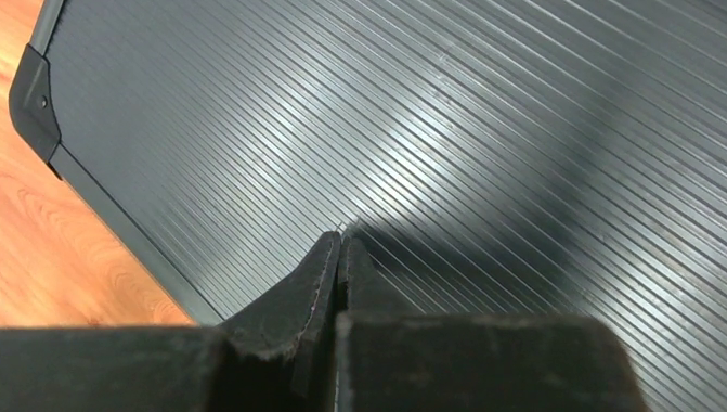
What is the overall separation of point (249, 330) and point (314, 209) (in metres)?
0.084

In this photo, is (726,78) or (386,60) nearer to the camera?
(726,78)

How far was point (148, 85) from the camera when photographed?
17.8 cm

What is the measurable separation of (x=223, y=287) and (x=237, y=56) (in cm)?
8.5

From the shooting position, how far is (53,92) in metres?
0.199

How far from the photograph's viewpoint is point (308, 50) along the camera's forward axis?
151mm

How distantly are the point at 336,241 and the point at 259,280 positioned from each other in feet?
0.154

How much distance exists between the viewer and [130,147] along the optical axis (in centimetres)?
18.6

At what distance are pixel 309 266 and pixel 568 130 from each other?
0.255 feet

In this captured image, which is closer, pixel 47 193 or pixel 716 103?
pixel 716 103

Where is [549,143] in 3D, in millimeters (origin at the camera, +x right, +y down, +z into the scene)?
(51, -17, 127)

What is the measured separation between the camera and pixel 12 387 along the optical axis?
3.2 cm

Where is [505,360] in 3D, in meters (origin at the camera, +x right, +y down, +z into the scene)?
(0.010, 0.011, 0.033)

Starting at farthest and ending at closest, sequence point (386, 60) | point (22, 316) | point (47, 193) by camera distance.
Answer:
point (22, 316)
point (47, 193)
point (386, 60)

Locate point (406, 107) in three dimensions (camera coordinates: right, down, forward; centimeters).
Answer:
(1.3, -3.0, 14.1)

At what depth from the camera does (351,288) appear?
97 mm

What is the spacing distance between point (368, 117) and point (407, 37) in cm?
2.7

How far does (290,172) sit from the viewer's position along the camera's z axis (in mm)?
158

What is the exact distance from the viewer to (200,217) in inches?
6.92

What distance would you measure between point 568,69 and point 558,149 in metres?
0.021

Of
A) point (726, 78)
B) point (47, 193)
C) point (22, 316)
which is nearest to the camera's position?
point (726, 78)

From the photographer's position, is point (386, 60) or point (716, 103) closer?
point (716, 103)

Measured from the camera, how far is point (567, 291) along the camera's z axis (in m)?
0.131
